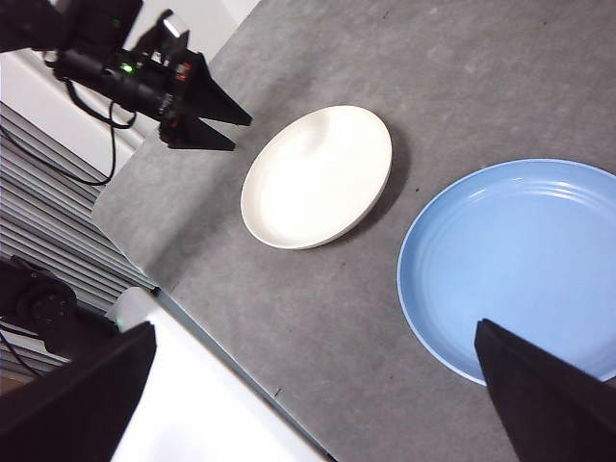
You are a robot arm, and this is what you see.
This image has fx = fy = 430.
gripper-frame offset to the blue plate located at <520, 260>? Right: 6.7 inches / down: 3.3 inches / forward: 8.8 inches
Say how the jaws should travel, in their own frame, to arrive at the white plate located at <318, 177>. Right: 0.1 inches / down: 2.4 inches / forward: 16.2 inches
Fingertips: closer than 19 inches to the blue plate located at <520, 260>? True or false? True
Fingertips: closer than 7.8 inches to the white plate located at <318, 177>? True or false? False
